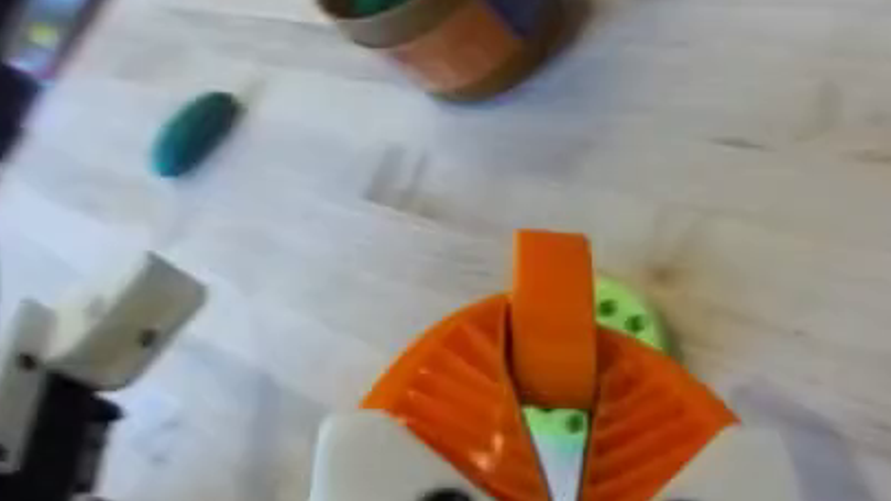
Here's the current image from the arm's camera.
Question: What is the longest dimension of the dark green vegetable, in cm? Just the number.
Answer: 8.9

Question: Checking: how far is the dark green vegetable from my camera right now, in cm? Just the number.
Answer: 66.5

